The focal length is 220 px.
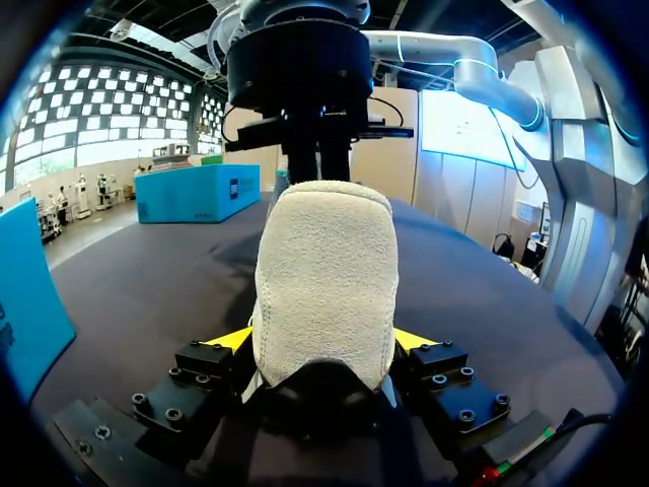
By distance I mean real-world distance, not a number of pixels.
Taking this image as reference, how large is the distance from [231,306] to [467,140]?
6.921 feet

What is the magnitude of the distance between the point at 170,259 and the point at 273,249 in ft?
0.947

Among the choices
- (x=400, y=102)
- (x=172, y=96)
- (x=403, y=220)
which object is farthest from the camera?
(x=172, y=96)

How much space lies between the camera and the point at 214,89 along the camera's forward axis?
15.884 ft

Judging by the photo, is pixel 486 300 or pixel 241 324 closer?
pixel 241 324

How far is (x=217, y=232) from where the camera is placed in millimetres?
403

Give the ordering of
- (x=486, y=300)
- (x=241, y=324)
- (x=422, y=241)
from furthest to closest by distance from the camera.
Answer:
(x=422, y=241) > (x=486, y=300) > (x=241, y=324)

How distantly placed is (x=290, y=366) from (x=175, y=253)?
0.323m

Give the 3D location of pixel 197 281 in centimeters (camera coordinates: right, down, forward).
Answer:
(-15.3, 4.0, 22.7)

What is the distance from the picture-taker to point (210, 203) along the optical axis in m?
0.450

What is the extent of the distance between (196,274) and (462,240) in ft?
1.802

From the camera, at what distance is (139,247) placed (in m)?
0.308

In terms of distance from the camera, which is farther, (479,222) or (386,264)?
(479,222)

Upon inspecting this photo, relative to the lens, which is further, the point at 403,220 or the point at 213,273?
the point at 403,220

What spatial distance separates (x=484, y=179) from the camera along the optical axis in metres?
1.897

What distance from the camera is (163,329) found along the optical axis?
14.4cm

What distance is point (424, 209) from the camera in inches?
84.38

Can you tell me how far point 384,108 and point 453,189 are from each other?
1.178 metres

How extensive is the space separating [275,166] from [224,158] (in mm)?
762

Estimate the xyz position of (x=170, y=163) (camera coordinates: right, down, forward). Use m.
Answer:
(-2.806, -1.562, 3.003)

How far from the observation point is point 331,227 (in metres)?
0.084

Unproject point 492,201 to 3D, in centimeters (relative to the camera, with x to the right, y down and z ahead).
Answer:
(205.1, -57.0, 195.5)

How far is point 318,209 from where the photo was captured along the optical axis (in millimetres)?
85
